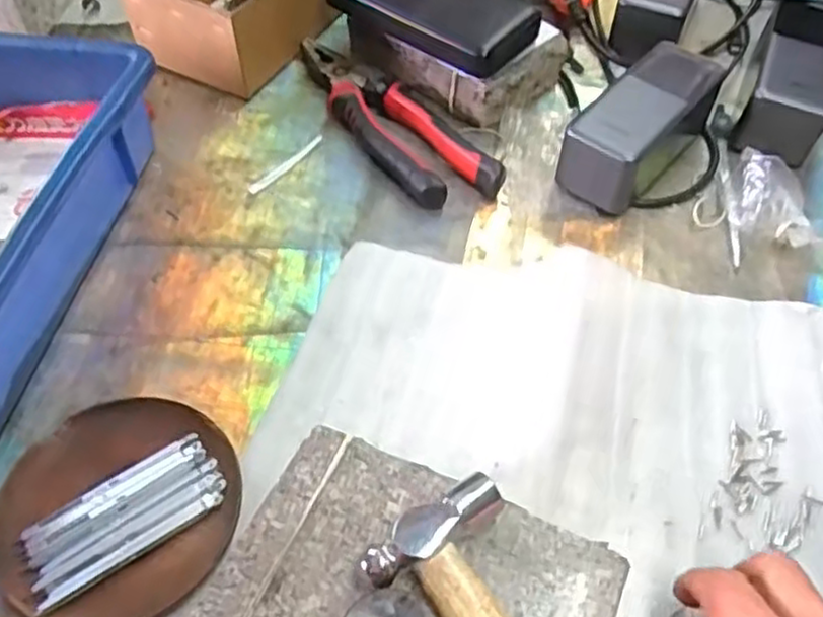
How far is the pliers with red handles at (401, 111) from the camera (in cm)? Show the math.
Opposite edges: (301, 47), (495, 197)
Real span: about 18.1 cm
Span in the image = sqrt((495 - 301)^2 + (197 - 47)^2) = 245 px
Focal length: about 740 px
Distance = focal length * real span / span in the image = 740 * 18.1 / 245 = 54.7 cm
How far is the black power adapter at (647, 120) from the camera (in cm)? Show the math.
Opposite edges: (705, 56), (570, 194)
Real span: about 13.4 cm
Span in the image = sqrt((705 - 570)^2 + (194 - 56)^2) = 193 px
Distance = focal length * real span / span in the image = 740 * 13.4 / 193 = 51.4 cm
